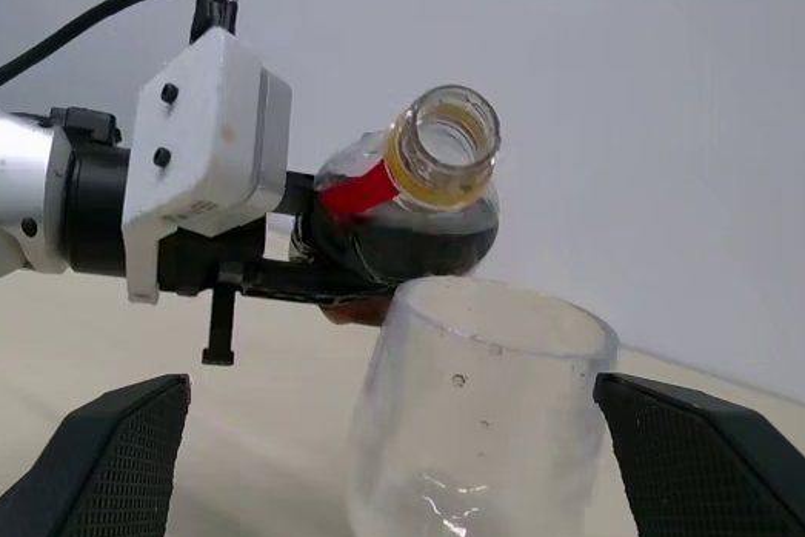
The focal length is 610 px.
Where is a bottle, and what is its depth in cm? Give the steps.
Location: (405, 211)
Edges: (379, 281), (439, 87)
Span in the image = √((439 − 379)² + (281 − 87)²) = 203 px
True span ≈ 6.7 cm
Depth = focal length × true span ÷ span in the image = 610 × 6.7 ÷ 203 = 20.1 cm
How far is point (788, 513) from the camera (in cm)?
6.2
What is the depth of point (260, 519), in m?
0.325
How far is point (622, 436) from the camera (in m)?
0.097
